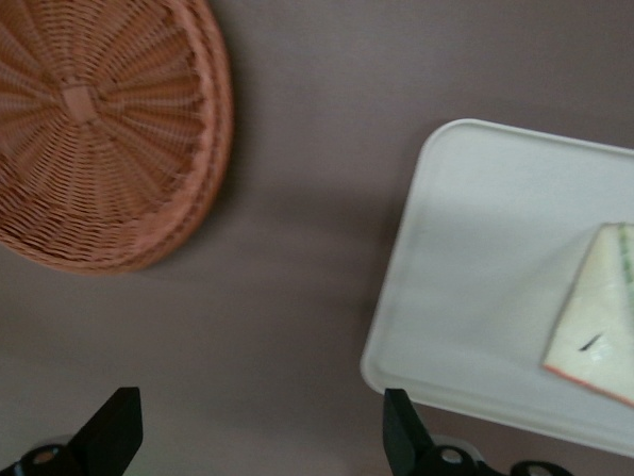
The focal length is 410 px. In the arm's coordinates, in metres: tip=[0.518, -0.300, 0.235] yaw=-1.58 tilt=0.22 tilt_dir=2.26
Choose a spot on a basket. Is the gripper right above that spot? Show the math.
Basket: pixel (94, 103)
Where the gripper would land: (324, 242)
Error right in the picture ≈ -0.204 m
Error up in the picture ≈ 0.123 m
Picture right, in the arm's axes = (cos(yaw), sin(yaw)) = (cos(-1.58), sin(-1.58)) = (-0.009, -1.000)
Picture up, in the arm's axes = (-sin(yaw), cos(yaw)) = (1.000, -0.009)
Move = error right * picture right + error up * picture up = -0.204 * (-0.009, -1.000) + 0.123 * (1.000, -0.009) = (0.125, 0.203) m
Target = tip + move = (0.518, -0.300) + (0.125, 0.203) = (0.643, -0.097) m
Distance to move = sqrt(0.125^2 + 0.203^2) = 0.238 m
Lined up (within 0.02 m)? 0.238 >= 0.02, so no
